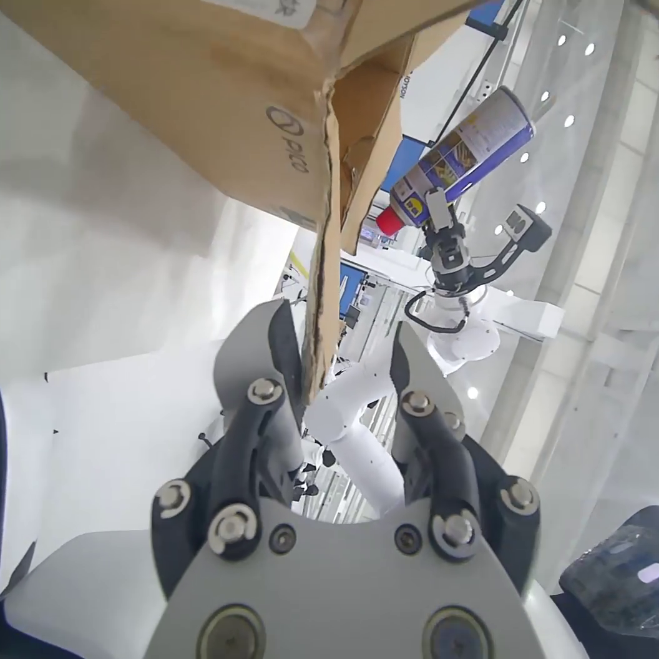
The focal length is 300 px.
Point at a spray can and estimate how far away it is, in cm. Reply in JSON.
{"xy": [499, 126], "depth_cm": 29.4}
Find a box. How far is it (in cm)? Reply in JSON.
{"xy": [283, 106], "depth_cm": 11.6}
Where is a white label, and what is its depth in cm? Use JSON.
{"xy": [294, 14], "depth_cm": 9.3}
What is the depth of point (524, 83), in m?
5.094
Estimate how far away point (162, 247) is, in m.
0.300
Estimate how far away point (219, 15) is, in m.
0.093
